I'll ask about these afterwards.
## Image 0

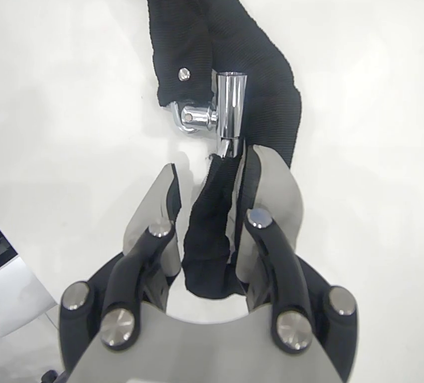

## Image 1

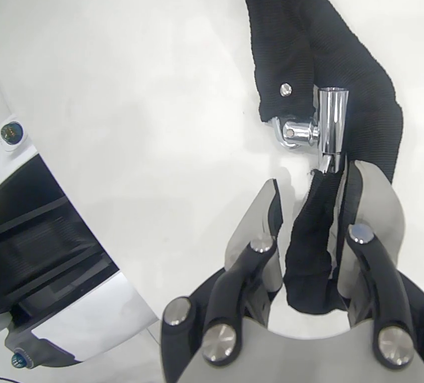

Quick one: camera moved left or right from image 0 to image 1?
left
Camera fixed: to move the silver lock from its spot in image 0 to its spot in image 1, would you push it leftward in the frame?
no
